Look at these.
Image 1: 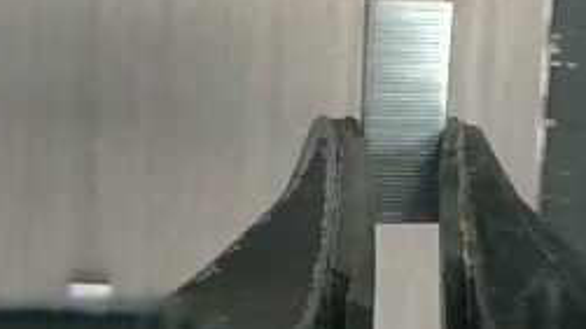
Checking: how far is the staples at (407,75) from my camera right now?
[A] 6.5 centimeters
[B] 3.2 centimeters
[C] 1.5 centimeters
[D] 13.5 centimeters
[D] 13.5 centimeters
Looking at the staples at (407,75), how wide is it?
1.3 centimeters.
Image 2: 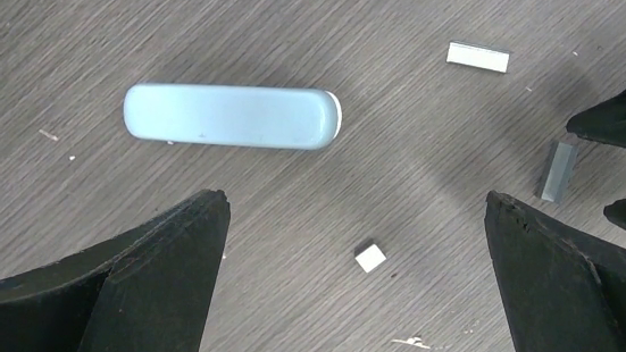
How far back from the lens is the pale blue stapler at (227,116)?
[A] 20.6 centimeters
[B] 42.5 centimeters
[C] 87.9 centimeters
[A] 20.6 centimeters
